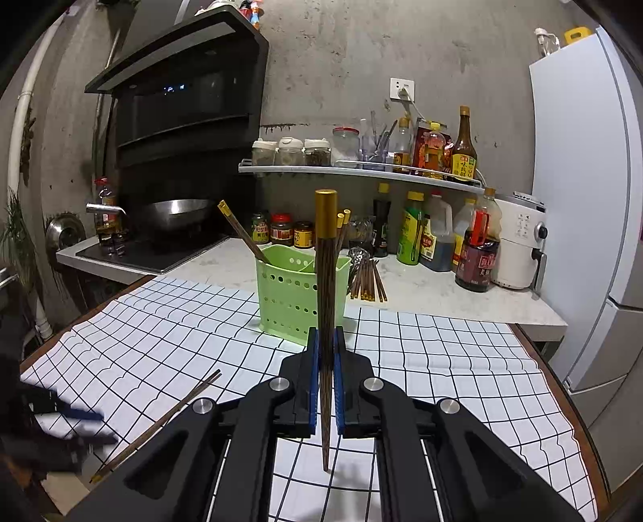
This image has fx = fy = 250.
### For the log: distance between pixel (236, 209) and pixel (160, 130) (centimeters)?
distance from pixel (236, 209) to pixel (160, 130) is roughly 56.3 centimeters

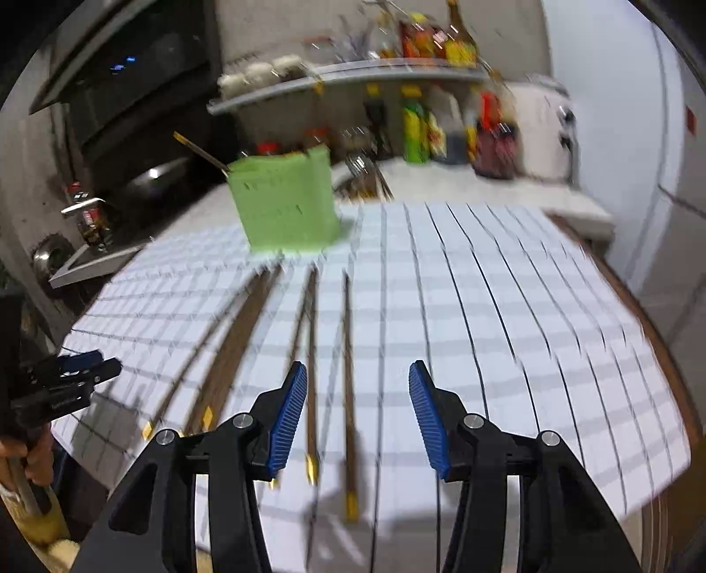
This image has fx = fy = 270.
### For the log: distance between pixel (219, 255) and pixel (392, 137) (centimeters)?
distance from pixel (219, 255) to pixel (392, 137) is roughly 62.9 centimeters

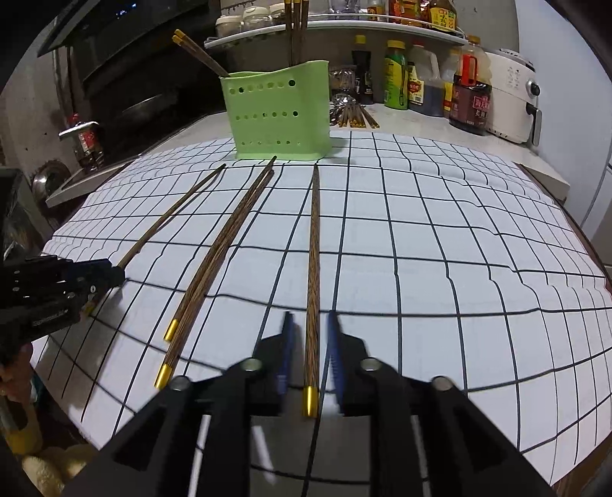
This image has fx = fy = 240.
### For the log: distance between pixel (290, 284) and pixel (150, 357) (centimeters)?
distance from pixel (290, 284) to pixel (150, 357) is roughly 10.8 centimeters

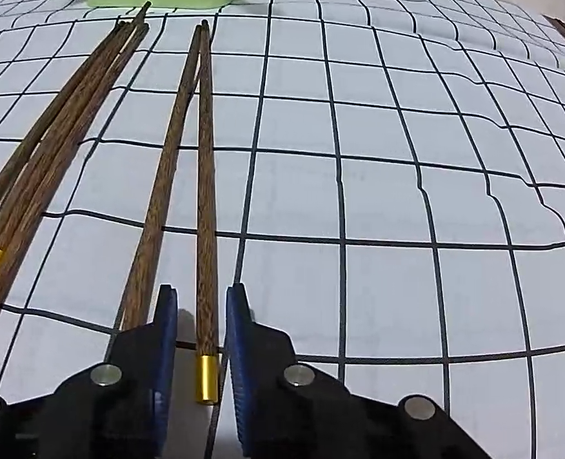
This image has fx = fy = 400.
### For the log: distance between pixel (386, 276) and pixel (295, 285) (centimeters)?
distance from pixel (386, 276) to pixel (295, 285) is roughly 3.6 centimeters

